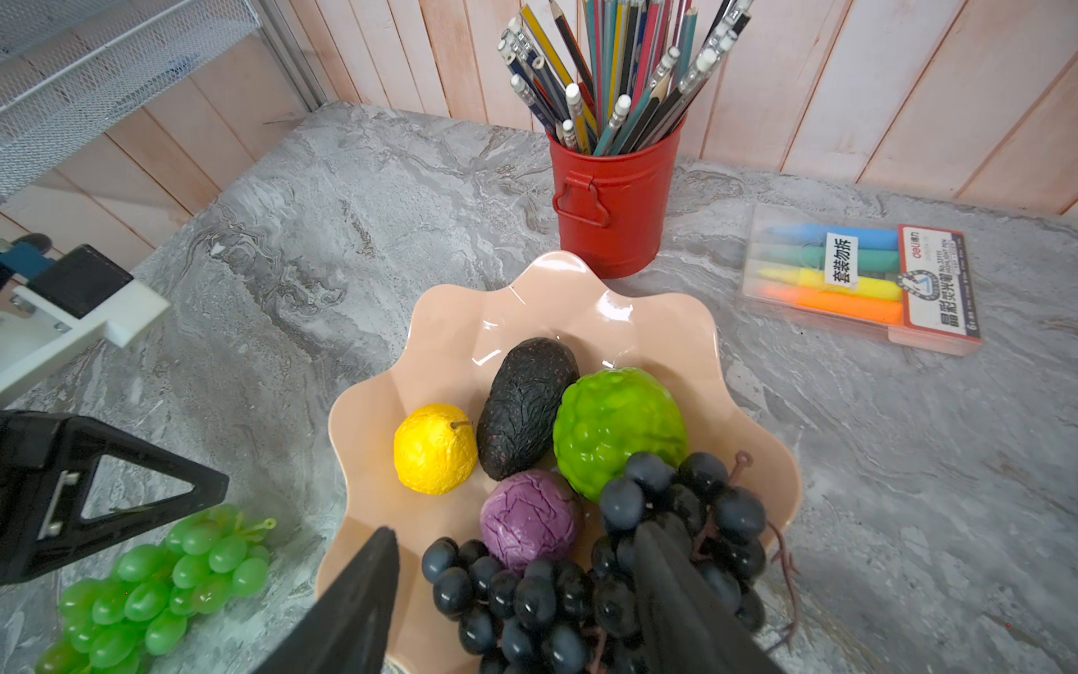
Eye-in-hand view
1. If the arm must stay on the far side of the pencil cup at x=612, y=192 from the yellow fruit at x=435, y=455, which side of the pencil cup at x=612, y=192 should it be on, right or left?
right
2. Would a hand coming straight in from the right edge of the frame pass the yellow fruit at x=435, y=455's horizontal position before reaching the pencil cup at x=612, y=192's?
no
